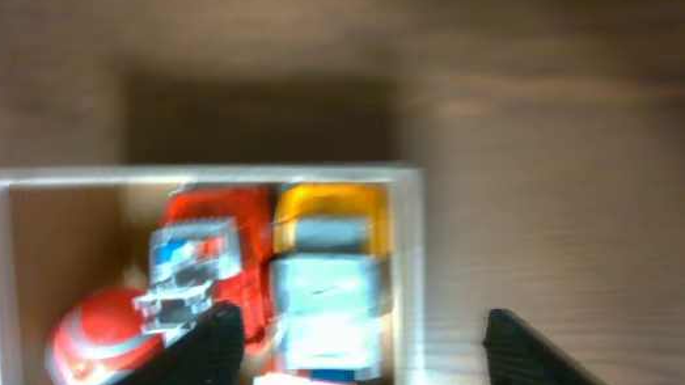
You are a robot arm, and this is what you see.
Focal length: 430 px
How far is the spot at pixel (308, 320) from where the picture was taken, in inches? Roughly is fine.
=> 9 inches from the camera.
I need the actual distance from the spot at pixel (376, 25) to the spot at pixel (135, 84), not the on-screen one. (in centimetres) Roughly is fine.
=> I'd say 16 centimetres.
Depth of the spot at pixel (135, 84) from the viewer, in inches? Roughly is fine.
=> Somewhere near 11 inches.
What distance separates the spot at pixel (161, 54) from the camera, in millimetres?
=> The spot at pixel (161, 54) sits about 284 millimetres away.
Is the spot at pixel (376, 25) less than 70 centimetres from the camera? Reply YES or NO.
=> YES
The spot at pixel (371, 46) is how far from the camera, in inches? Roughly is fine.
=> Estimated at 11 inches.
